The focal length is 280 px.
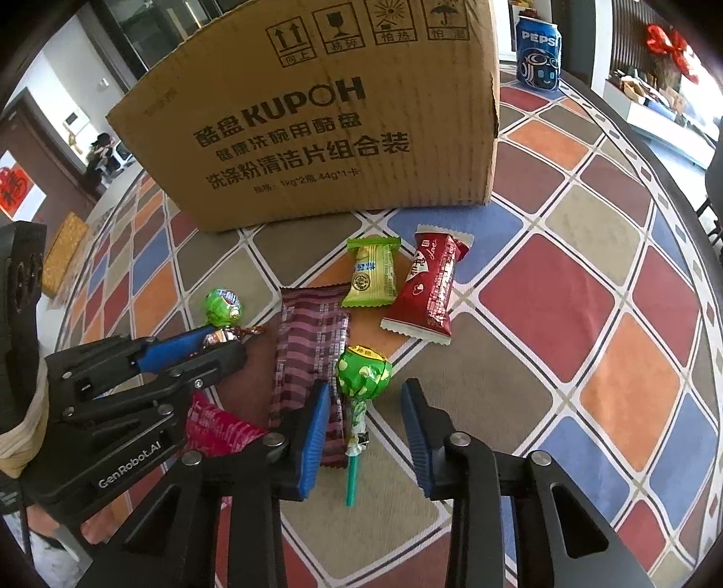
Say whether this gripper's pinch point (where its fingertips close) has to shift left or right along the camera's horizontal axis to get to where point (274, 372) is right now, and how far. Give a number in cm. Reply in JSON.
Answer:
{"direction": "left", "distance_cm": 5.0}

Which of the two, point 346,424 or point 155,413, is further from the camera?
point 346,424

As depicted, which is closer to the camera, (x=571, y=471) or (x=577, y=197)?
(x=571, y=471)

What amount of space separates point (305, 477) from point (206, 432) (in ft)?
0.300

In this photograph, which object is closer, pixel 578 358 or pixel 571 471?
pixel 571 471

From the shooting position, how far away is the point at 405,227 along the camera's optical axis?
0.169 m

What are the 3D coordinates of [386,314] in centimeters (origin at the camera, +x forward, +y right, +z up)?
(13.9, 1.1, -0.1)

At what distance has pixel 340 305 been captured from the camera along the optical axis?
0.485ft

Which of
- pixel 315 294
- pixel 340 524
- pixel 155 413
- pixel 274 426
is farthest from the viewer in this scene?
pixel 315 294

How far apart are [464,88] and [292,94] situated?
79 millimetres

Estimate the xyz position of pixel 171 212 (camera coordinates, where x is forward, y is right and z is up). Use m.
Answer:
(0.277, -0.247, 0.126)

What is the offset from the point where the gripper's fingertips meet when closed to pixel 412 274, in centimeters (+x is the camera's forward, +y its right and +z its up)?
(0.3, 2.2, 5.4)

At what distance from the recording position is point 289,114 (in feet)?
0.360

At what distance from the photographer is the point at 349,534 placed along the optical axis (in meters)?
0.102

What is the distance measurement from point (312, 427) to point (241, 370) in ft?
0.294

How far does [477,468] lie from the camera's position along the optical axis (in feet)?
0.204

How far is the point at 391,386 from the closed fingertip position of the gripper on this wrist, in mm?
11

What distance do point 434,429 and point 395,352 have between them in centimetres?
5.8

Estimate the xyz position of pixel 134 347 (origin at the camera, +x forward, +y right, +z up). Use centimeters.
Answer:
(12.4, -13.9, -2.1)

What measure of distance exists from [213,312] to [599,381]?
0.221 meters

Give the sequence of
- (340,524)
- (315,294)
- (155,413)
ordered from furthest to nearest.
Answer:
(315,294), (340,524), (155,413)

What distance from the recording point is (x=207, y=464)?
65 mm

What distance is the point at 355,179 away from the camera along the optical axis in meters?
0.151

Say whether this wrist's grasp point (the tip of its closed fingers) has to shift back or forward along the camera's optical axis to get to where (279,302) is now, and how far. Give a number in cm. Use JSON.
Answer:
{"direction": "forward", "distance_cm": 3.9}

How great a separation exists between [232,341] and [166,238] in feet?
0.692

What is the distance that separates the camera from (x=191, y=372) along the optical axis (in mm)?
114

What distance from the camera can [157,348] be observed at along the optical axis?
0.421ft
